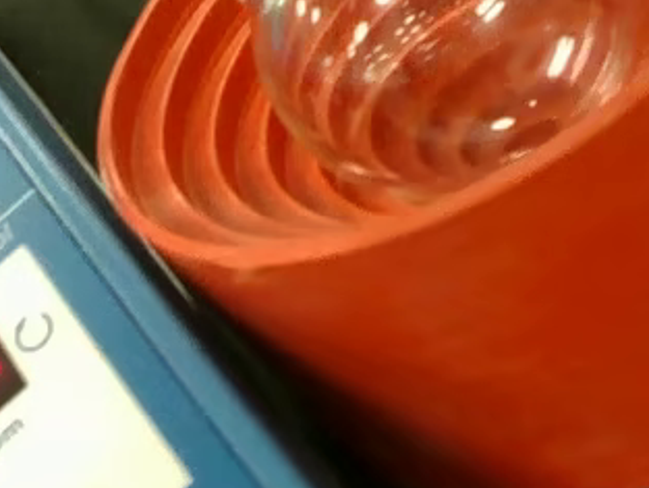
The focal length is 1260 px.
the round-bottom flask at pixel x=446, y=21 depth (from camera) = 150 millimetres
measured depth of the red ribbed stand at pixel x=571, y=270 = 120 millimetres
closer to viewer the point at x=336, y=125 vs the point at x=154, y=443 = the point at x=154, y=443
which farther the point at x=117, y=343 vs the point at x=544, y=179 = the point at x=117, y=343
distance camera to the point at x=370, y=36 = 151 millimetres
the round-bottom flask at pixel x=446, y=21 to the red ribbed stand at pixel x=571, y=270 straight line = 42 millimetres
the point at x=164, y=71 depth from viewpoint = 173 millimetres
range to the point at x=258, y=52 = 157 millimetres
